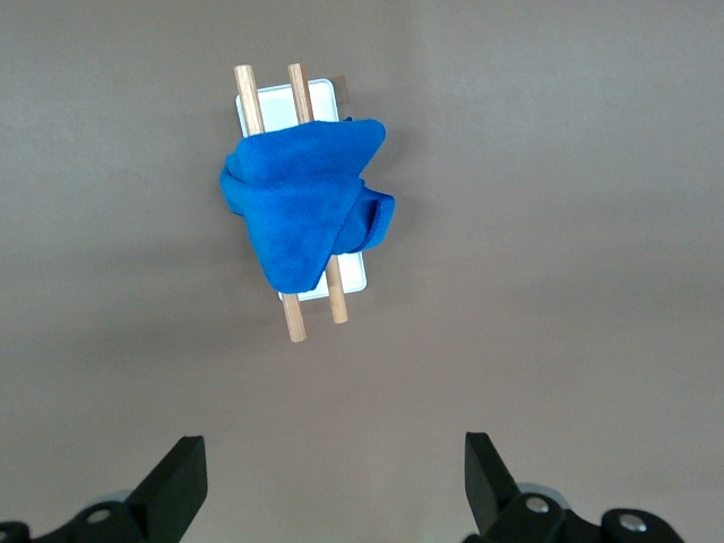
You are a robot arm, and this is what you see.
Question: depth of the spot at (608, 178)
(in m) Round it. Just the number.
Answer: 0.52

Question: How much distance separates the camera from the spot at (129, 113) in m? Round it. Just the number.
Answer: 0.47

Question: Are the camera and the spot at (304, 130) separated by more than 0.3 metres? Yes or no?
Answer: Yes.

Question: Which sits closer to the camera, the spot at (190, 382) or the spot at (704, 507), in this frame?
Answer: spot at (190, 382)

Question: I want to know how far the spot at (611, 149) is from the camera. (in m) Round it. Just the number.
Answer: 0.51

Question: What distance is the spot at (66, 472) from the camera at in m? Round it. Just the number.
Answer: 0.57

Question: how far apart the spot at (129, 113) and the spot at (304, 130)
(in m) Round it. Just the number.
Answer: 0.23

